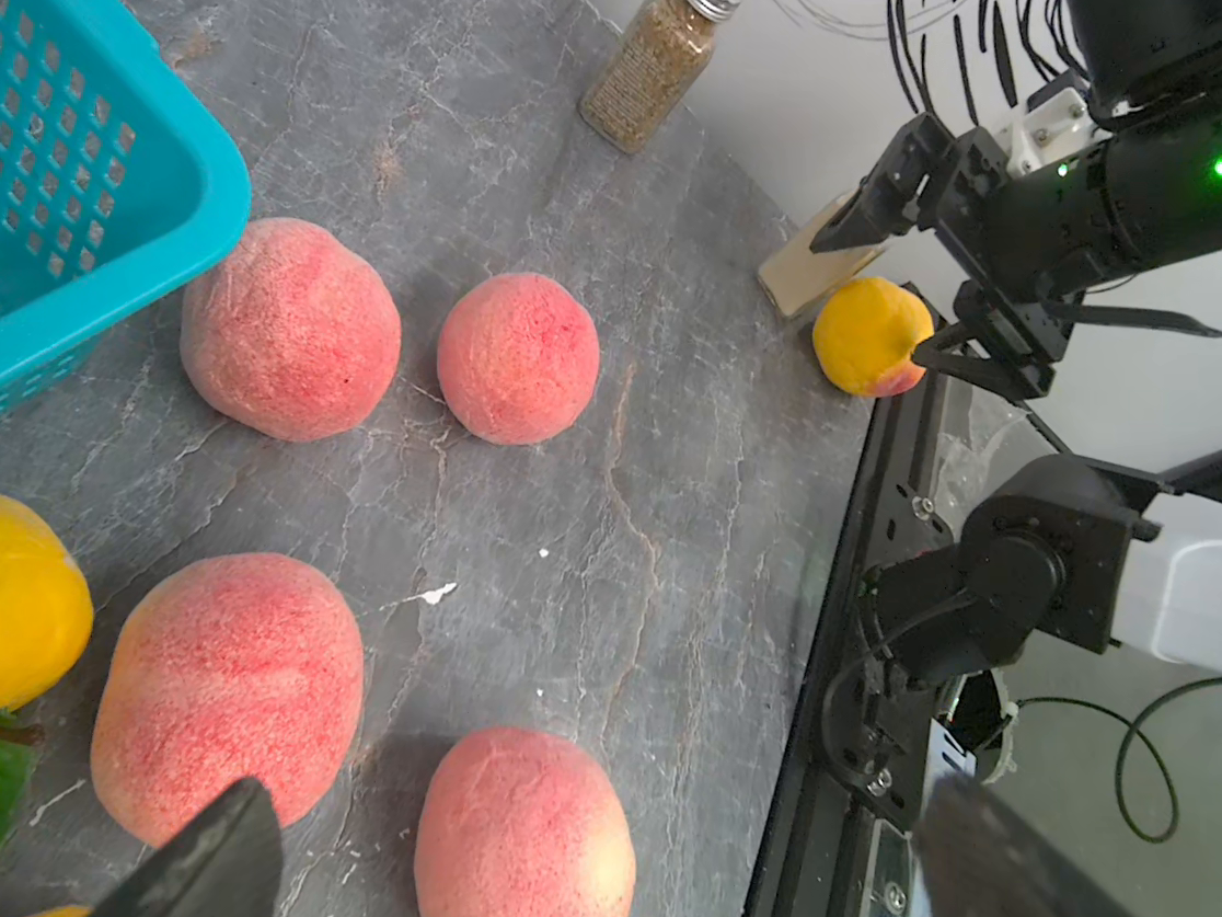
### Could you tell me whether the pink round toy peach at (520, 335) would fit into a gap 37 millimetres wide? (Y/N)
N.

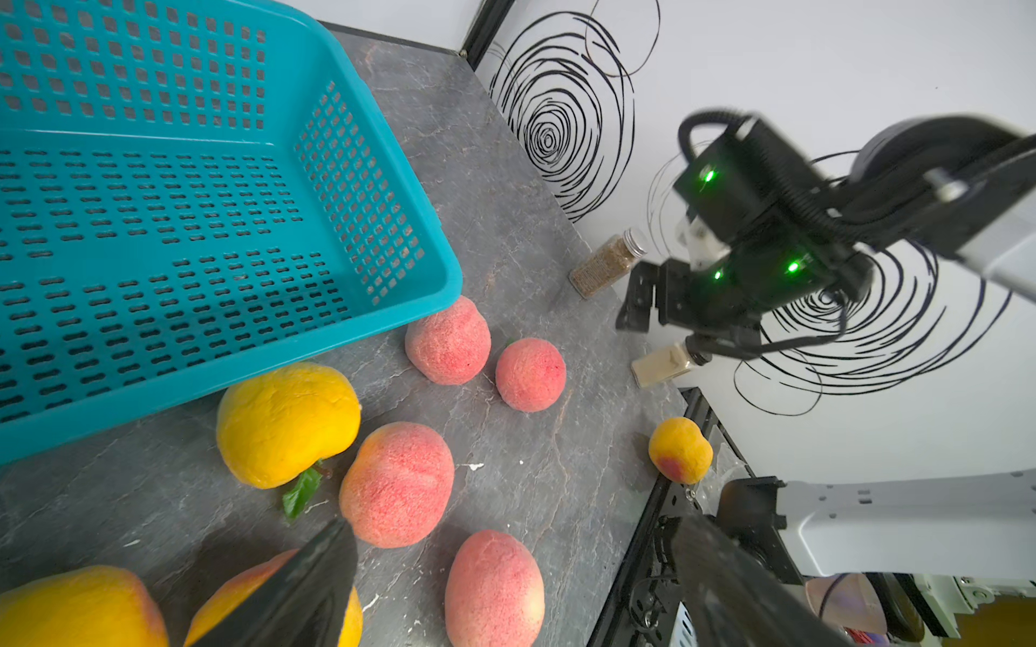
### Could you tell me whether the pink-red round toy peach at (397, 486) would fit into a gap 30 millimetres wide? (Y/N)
N.

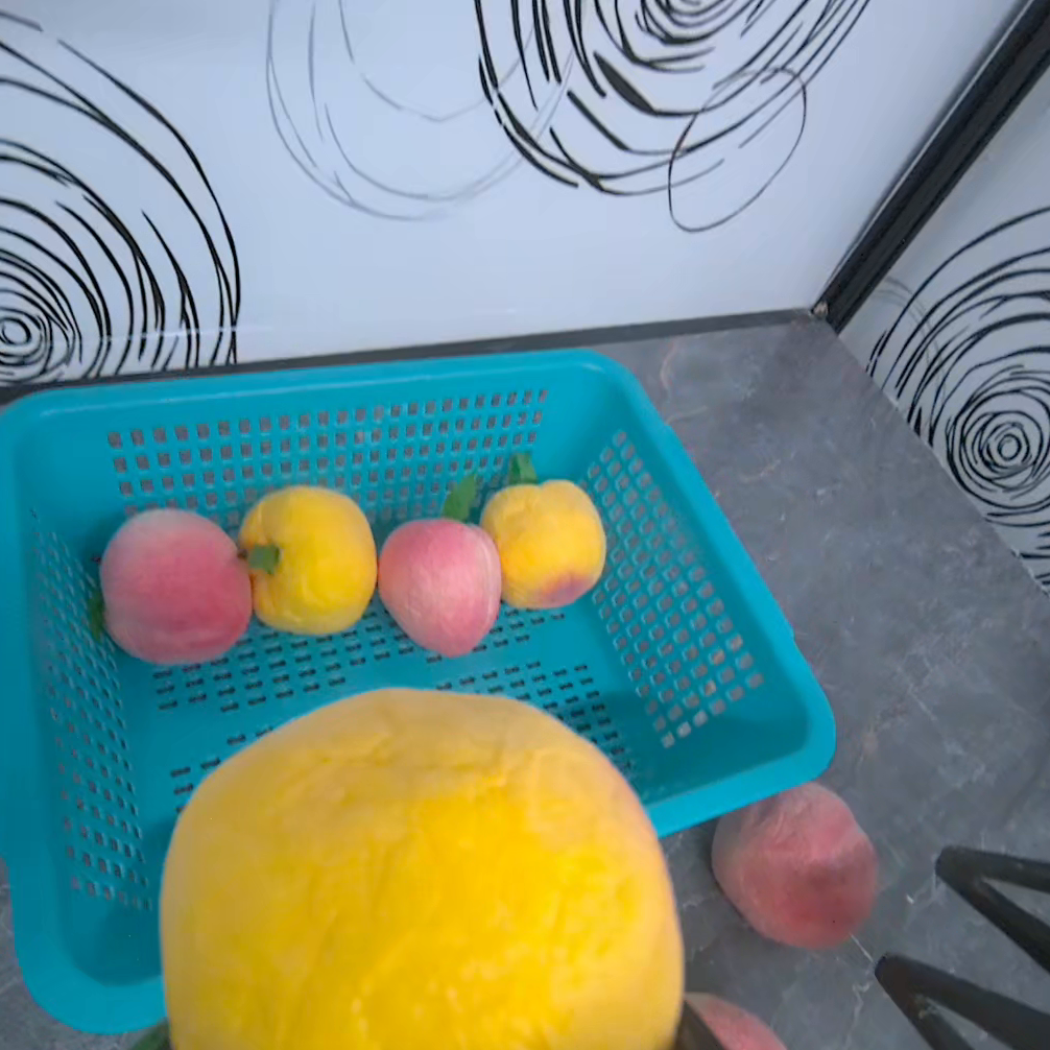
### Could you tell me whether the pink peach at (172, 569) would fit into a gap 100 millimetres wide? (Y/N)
Y.

